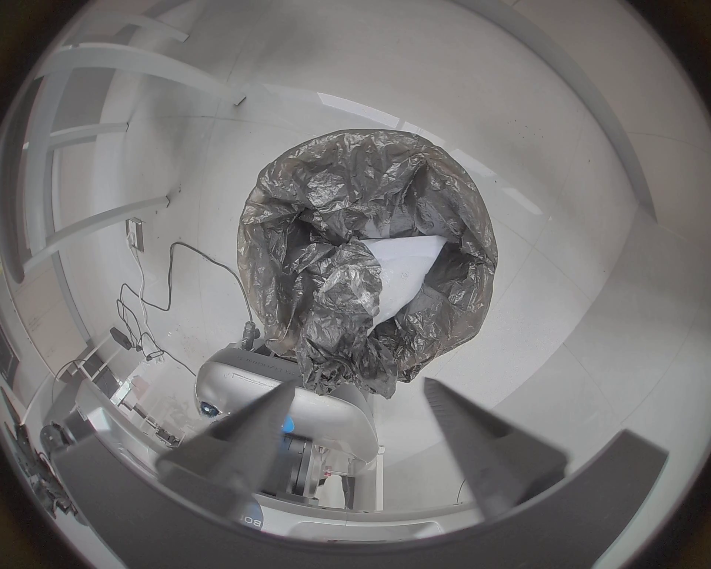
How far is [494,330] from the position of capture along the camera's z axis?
48.4 cm

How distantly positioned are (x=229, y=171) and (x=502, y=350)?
0.910 meters

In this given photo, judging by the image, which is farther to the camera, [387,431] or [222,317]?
[387,431]

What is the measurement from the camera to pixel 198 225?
392 mm

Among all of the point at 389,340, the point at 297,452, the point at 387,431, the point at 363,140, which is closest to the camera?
the point at 363,140

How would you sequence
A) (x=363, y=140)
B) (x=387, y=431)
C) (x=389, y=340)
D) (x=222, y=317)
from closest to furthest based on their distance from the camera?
(x=363, y=140) → (x=389, y=340) → (x=222, y=317) → (x=387, y=431)

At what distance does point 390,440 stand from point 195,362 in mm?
1068

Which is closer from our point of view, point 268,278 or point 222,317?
point 268,278

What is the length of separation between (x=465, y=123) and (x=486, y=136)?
5.1 centimetres

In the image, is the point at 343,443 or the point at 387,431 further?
the point at 387,431

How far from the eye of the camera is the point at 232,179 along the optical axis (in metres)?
0.342

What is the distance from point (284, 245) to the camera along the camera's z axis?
167mm

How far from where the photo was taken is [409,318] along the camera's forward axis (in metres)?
0.199

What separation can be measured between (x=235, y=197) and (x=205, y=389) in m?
0.408

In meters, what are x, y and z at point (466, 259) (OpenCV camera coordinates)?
(0.099, -0.023, 0.158)

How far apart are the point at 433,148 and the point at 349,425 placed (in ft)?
1.384

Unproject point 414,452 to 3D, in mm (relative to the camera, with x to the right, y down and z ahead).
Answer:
(380, 1103, 980)

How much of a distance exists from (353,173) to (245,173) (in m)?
0.357

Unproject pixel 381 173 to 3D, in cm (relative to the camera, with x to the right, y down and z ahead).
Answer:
(1.7, -7.3, 11.6)

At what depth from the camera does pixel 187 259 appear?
437 mm

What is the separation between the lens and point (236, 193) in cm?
35.6

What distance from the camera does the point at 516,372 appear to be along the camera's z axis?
573mm

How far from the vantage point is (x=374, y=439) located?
0.353 metres
